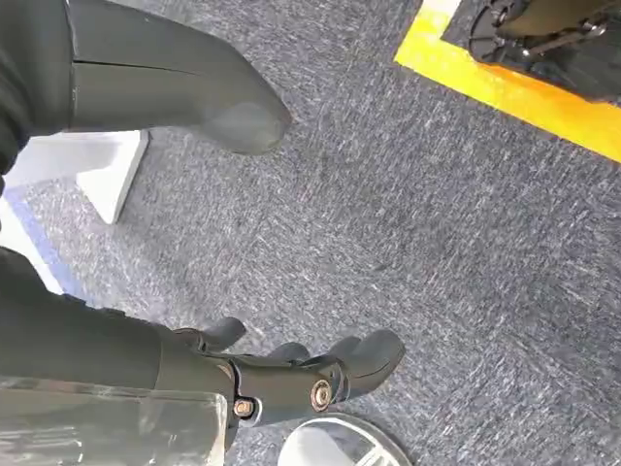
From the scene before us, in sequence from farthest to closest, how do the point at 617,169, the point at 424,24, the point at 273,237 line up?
the point at 273,237
the point at 424,24
the point at 617,169

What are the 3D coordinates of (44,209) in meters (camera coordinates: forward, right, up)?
(1.603, -1.056, 0.094)

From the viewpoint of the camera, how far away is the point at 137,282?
1.26 meters

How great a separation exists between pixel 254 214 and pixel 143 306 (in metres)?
0.54

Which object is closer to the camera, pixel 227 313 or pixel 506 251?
pixel 506 251

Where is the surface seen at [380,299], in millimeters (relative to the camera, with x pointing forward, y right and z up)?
(799, 131, -126)

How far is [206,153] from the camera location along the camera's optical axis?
105.6cm

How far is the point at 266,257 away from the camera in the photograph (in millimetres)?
955

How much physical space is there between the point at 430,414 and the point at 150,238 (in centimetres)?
87.2

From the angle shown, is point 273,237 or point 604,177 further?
point 273,237

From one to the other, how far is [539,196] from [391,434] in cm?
49.8

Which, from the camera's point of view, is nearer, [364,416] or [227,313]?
[364,416]

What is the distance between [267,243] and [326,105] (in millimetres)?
326

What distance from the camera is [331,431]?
33.44 inches

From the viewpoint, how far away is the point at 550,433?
648 mm

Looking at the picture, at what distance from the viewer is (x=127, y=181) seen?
48.71 inches

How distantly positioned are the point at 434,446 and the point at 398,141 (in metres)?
0.55

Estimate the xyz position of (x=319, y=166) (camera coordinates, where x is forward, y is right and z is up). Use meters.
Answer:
(0.863, 0.018, 0.136)

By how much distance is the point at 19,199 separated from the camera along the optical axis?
173.7 cm

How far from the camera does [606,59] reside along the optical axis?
0.58m

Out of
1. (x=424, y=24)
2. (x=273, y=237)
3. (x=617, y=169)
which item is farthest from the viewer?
(x=273, y=237)

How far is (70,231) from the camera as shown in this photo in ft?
4.88

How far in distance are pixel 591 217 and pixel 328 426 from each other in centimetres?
60.2
